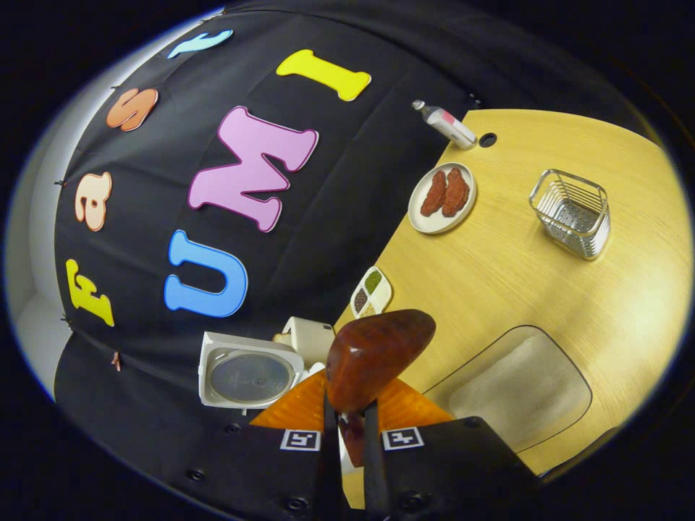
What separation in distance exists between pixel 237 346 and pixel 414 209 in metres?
0.543

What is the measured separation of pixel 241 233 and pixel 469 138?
2.298 feet

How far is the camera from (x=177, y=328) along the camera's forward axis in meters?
0.665

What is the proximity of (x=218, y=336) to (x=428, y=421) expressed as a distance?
417 millimetres

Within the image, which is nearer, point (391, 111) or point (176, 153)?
point (176, 153)

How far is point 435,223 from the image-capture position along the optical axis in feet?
1.664

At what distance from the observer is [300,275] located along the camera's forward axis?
74.4 cm

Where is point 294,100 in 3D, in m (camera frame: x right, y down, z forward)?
(-0.158, -0.544, 0.519)

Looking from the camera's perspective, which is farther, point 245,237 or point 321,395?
point 245,237

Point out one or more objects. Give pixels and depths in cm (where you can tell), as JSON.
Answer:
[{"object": "cooker", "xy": [249, 377], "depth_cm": 41.4}, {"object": "clear shallow tray", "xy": [512, 391]}, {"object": "small divided dish", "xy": [371, 291], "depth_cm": 63.7}, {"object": "plate", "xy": [442, 197], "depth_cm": 50.5}, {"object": "wire chopstick holder", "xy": [572, 213]}]

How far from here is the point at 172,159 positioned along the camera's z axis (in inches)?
19.28

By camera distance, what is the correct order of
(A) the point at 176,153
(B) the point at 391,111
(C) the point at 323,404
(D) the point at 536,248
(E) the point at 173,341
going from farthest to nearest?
(E) the point at 173,341
(B) the point at 391,111
(A) the point at 176,153
(D) the point at 536,248
(C) the point at 323,404

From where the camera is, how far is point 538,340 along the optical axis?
0.217 metres

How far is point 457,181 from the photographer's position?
1.540 feet

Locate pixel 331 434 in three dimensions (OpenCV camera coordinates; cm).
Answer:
(-0.6, 7.5, 6.4)

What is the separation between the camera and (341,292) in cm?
80.5

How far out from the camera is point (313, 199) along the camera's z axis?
66.2cm

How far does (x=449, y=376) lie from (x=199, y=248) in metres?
0.756
